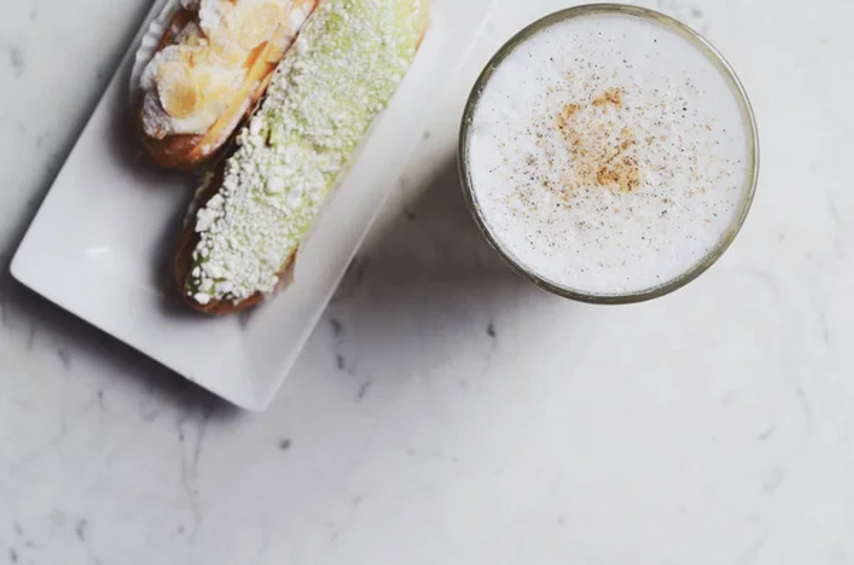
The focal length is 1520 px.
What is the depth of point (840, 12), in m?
0.45
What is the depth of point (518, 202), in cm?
39.6
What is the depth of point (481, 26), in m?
0.43
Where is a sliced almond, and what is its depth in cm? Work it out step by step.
Position in the image: (178, 90)
Edges: (170, 61), (185, 117)
Apparent size = sqrt((185 - 170)^2 + (117 - 61)^2) = 58 px
Physical size ≈ 1.6 cm
Distance from the camera = focal length * physical size / apparent size = 1520 * 1.6 / 58 = 41.9 cm
